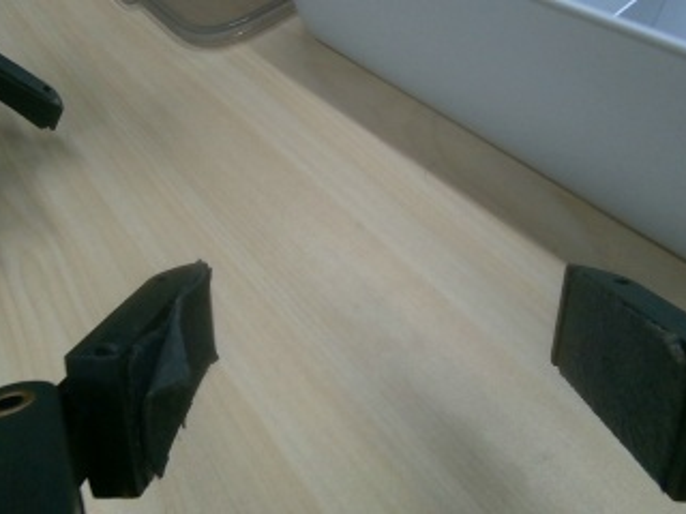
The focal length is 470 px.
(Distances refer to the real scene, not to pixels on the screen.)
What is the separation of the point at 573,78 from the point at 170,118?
0.20 meters

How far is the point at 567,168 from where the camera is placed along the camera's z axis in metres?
0.18

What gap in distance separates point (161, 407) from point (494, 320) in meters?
0.13

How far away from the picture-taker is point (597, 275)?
0.09 meters

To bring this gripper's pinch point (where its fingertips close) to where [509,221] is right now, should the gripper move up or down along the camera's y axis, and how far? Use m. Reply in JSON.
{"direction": "up", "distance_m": 0.023}

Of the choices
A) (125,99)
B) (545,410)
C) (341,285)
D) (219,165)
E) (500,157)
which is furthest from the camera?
(125,99)

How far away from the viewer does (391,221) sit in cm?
20.1

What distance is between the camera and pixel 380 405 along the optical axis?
0.531 feet

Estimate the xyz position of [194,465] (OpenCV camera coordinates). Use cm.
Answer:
(-5.2, 7.2, 16.0)

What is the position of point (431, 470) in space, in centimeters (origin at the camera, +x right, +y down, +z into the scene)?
(2.9, 6.8, 14.9)

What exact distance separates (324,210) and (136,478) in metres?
0.15

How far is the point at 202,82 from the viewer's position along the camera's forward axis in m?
0.27

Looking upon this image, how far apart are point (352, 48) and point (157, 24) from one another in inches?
5.88

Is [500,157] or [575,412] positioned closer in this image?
[575,412]

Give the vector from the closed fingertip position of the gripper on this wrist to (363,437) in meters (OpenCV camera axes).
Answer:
(-0.001, 0.053, 0.045)

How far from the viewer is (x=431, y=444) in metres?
0.15

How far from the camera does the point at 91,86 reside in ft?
0.92

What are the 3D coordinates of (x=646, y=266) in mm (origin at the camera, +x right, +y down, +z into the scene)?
(114, 4, 175)

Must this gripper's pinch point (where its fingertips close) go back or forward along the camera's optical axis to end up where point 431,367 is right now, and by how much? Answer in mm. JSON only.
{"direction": "forward", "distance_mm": 54}

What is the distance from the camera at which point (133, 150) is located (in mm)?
247

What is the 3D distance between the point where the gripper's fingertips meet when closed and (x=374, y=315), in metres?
0.07

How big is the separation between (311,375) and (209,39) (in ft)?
0.74

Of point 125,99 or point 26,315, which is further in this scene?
point 125,99

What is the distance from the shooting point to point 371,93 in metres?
0.24

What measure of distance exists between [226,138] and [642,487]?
0.23m

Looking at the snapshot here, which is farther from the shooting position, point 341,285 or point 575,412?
point 341,285

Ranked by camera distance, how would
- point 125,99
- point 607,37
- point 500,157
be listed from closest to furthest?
point 607,37, point 500,157, point 125,99
